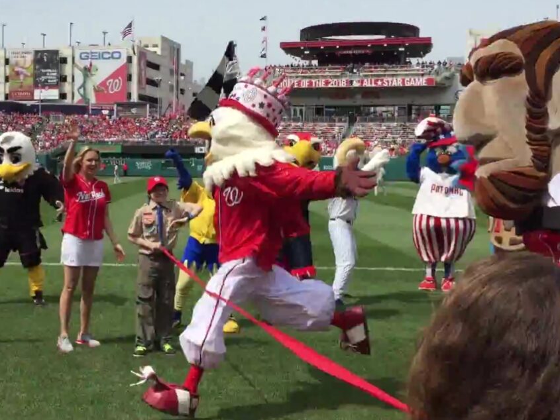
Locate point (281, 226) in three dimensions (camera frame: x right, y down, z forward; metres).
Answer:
(0.01, 0.11, 4.96)

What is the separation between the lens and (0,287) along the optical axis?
936cm

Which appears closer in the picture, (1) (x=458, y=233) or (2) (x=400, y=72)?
(1) (x=458, y=233)

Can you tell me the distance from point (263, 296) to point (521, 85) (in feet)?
7.29

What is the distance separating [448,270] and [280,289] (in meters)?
5.14

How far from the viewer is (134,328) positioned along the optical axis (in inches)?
287

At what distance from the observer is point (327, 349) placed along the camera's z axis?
6.51 meters

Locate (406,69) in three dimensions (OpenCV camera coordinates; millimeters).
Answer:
(10065, -11200, 58663)

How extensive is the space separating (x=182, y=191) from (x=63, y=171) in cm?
128

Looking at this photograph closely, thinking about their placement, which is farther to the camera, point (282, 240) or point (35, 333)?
point (35, 333)

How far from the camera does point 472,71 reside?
380 centimetres

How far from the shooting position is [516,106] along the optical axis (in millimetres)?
3508

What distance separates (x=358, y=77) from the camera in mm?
58387

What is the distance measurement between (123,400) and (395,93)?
56.5 m

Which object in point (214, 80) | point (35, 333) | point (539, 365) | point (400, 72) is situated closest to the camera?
point (539, 365)

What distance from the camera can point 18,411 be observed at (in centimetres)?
480

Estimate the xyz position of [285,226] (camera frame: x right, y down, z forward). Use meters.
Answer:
(0.04, 0.11, 4.99)

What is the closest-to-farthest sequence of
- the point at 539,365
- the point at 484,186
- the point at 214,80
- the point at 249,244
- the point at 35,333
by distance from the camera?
the point at 539,365
the point at 484,186
the point at 249,244
the point at 214,80
the point at 35,333

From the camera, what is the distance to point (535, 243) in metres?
3.36

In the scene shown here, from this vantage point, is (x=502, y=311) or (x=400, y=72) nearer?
(x=502, y=311)

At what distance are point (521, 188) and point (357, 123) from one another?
5498cm

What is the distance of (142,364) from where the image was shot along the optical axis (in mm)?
6004

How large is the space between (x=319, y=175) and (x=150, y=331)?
270cm
